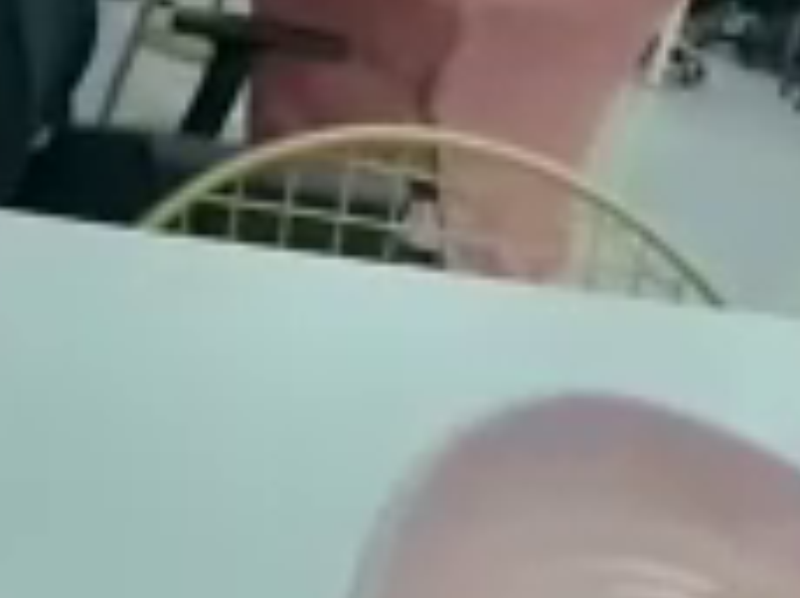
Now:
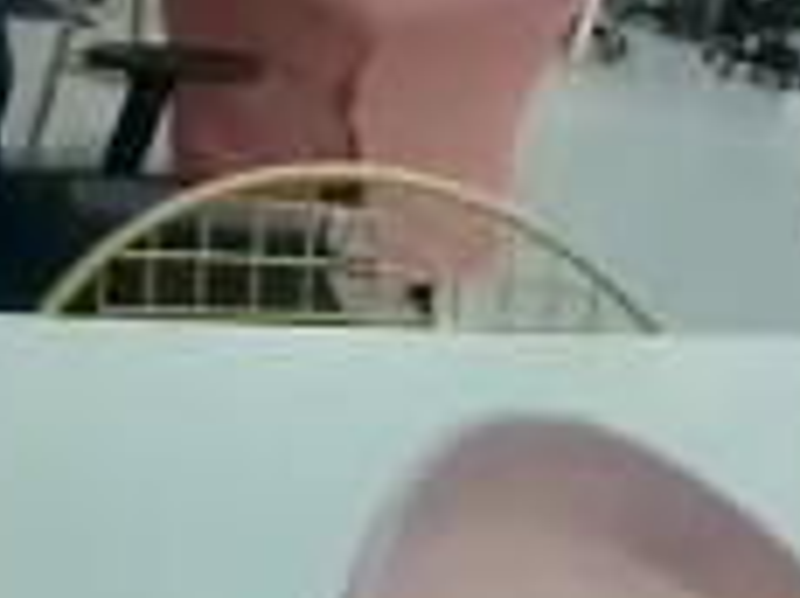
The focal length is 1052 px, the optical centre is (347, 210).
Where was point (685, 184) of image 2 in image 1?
[755, 213]
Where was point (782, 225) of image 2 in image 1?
out of view
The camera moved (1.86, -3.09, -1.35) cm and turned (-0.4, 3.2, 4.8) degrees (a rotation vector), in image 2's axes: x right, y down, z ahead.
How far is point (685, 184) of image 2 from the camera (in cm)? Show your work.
Same point in image 1: (755, 213)
Lens distortion: too large to triangulate
Depth: about 381.1 cm
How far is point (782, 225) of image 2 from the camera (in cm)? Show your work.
Same point in image 1: out of view, so can't triangulate
Depth: about 357.4 cm
